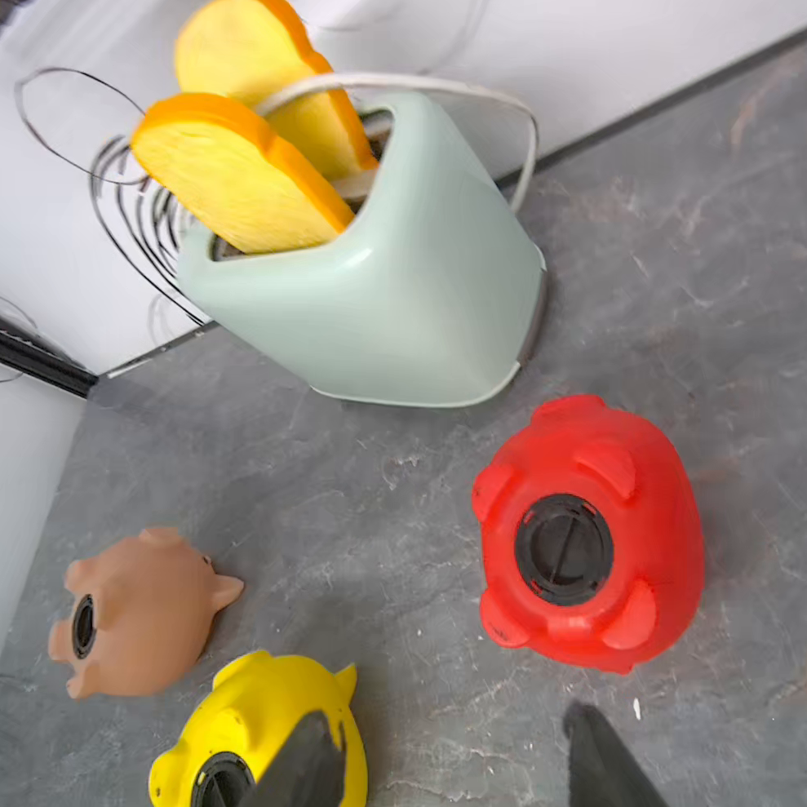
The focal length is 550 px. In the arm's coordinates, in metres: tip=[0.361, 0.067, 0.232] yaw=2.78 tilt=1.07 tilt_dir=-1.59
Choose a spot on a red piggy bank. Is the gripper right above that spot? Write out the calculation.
Red piggy bank: pixel (656, 477)
Where the gripper would land: (697, 747)
Error right in the picture ≈ 0.018 m (as if seen from straight overhead; perspective puts the point's pixel left of the landing spot)
Error up in the picture ≈ 0.093 m
Picture right, in the arm's axes = (cos(yaw), sin(yaw)) = (cos(2.78), sin(2.78)) = (-0.935, 0.354)
Picture up, in the arm's axes = (-sin(yaw), cos(yaw)) = (-0.354, -0.935)
Move = error right × picture right + error up × picture up = 0.018 × (-0.935, 0.354) + 0.093 × (-0.354, -0.935) = (-0.050, -0.081) m
New position = tip + move = (0.361, 0.067) + (-0.050, -0.081) = (0.311, -0.014) m
Distance to move = √((-0.050)² + (-0.081)²) = 0.095 m
Lined up (within 0.02 m)? 0.095 ≥ 0.02, so no
